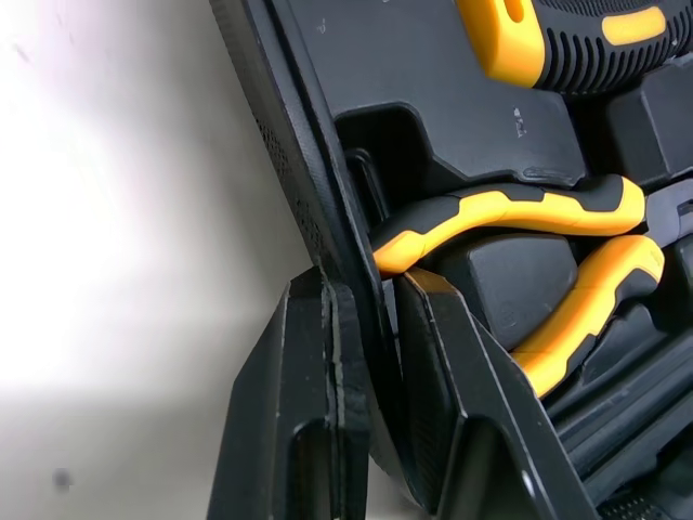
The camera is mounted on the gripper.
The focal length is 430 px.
Operator: For the spot at x=641, y=408 and the spot at x=78, y=483, whose distance to the camera is larger? Answer in a sentence.
Robot: It would be the spot at x=641, y=408.
Operator: For the spot at x=63, y=498 and the spot at x=461, y=440, whose distance to the camera is larger? Answer in a sentence.
Robot: It would be the spot at x=63, y=498.
Operator: Is the lid at x=284, y=130 out past 100 millimetres from the camera? True or false?
Robot: False.
Operator: Would you say the spot at x=306, y=228 lies more than 200 millimetres from where the camera is? True or false?
Robot: False.
